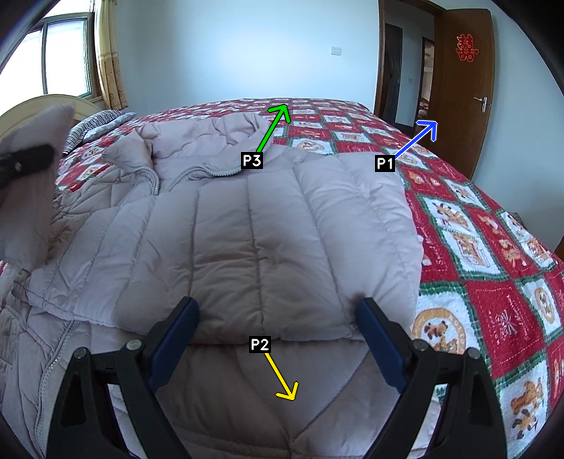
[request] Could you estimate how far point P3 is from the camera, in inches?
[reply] about 30.3 inches
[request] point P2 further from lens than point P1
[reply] nope
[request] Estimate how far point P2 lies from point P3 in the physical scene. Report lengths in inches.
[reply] about 36.7 inches
